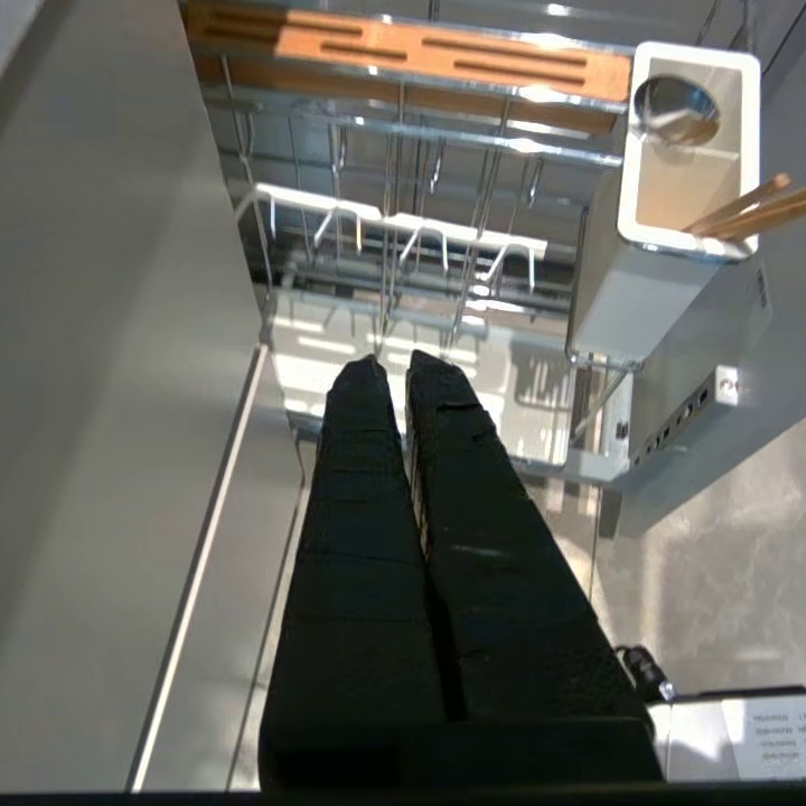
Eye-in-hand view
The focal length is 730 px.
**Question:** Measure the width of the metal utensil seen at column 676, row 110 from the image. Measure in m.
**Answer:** Somewhere near 0.053 metres.

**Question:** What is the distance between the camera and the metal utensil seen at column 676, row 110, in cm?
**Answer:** It's about 43.8 centimetres away.

